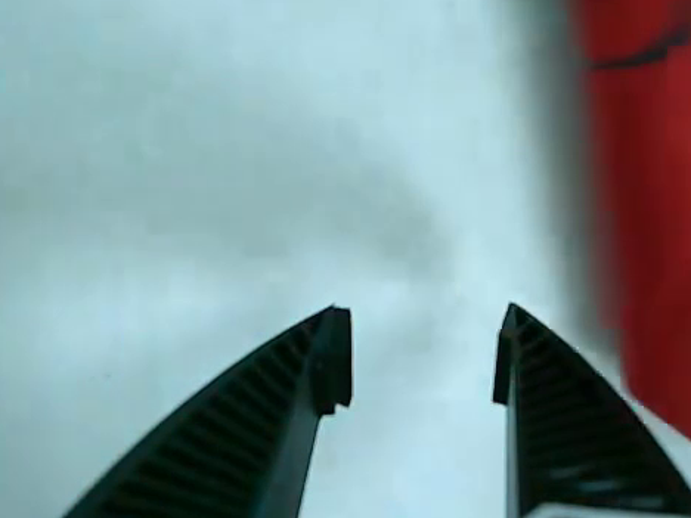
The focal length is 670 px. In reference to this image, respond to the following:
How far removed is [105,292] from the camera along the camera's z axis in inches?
6.15

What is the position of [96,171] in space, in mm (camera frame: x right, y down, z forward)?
(-53, -19, 147)

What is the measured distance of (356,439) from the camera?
162 millimetres

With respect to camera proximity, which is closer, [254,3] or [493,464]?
[254,3]

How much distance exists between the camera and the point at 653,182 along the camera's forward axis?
13.3cm

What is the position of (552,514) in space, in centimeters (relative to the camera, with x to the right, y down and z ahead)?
(2.4, 2.9, 7.7)

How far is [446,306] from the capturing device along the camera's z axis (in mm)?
151

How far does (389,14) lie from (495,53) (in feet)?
0.075

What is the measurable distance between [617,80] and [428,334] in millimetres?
68

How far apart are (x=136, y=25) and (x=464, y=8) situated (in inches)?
2.58

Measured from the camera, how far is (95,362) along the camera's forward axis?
0.530 ft

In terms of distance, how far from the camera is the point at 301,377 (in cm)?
11.0

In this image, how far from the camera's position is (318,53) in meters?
0.134

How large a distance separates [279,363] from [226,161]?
50 mm

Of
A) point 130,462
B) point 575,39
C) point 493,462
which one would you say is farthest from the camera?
point 493,462

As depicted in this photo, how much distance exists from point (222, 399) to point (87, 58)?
7.8 centimetres

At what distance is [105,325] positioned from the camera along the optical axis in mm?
159

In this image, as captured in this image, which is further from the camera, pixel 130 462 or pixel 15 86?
pixel 15 86

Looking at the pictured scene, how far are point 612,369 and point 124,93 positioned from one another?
125 mm

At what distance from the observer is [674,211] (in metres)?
0.133

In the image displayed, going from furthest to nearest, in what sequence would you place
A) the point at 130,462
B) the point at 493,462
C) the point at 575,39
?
the point at 493,462, the point at 575,39, the point at 130,462

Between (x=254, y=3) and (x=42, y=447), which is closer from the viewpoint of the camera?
(x=254, y=3)

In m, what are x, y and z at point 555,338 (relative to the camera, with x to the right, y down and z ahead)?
(0.037, 0.014, 0.116)
